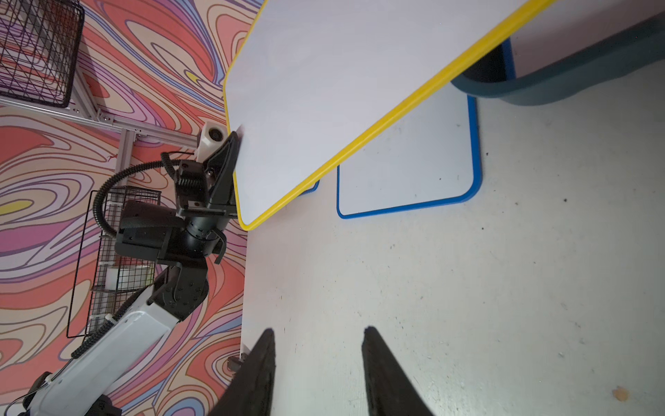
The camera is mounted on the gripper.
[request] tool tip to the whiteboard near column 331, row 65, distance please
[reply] roughly 6.4 in
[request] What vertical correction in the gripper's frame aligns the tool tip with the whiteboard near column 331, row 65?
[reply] up by 3.9 in
